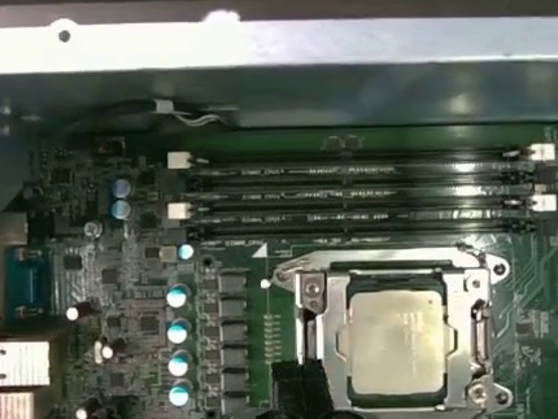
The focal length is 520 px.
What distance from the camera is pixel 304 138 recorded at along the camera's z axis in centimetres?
22.1

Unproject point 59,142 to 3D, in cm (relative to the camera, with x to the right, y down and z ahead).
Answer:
(-9.6, -2.9, 22.0)

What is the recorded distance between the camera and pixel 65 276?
0.22 m

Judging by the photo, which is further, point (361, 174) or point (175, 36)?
point (361, 174)

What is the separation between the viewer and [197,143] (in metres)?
0.22

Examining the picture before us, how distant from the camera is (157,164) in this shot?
0.22 meters

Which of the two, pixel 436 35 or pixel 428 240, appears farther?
pixel 428 240

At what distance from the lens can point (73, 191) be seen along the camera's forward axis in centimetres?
22.1

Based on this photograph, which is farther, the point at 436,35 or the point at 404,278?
the point at 404,278

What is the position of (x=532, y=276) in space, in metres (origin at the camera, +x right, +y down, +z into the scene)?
(0.110, 0.029, 0.227)

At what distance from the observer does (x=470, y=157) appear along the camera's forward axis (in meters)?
0.22

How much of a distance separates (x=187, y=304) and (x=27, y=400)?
0.07m

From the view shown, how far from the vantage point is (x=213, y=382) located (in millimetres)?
224

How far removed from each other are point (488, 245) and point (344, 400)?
90 millimetres

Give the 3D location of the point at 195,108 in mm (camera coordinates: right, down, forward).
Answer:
(-31, -37, 187)

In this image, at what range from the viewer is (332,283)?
8.55 inches

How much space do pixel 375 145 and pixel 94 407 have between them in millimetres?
162

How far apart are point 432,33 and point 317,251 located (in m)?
0.16

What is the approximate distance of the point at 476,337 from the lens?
0.22 m

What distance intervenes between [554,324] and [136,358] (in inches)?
7.17

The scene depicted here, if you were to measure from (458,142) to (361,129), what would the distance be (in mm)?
43
